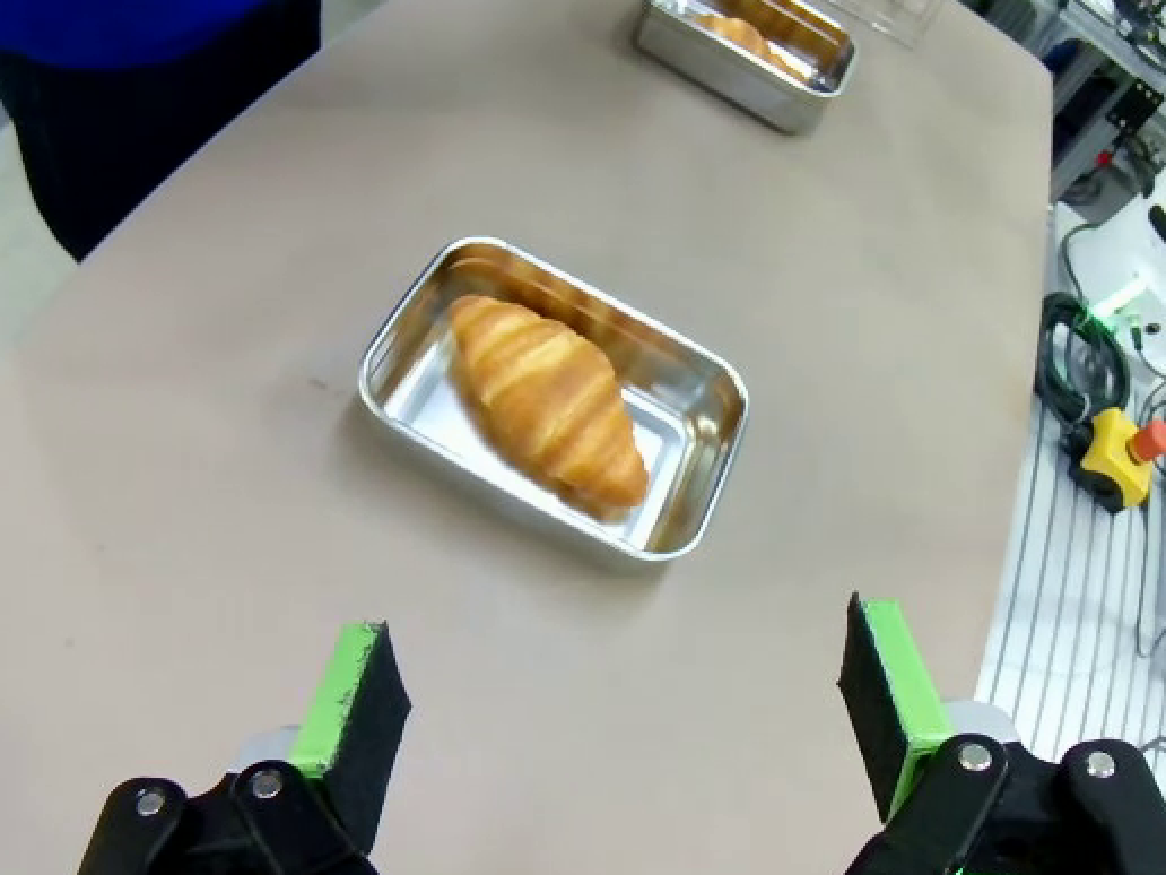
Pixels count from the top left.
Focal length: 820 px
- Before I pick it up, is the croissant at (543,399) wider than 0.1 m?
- No
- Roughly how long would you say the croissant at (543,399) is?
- 0.124 m
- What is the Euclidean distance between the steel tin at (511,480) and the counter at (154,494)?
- 0.187 m
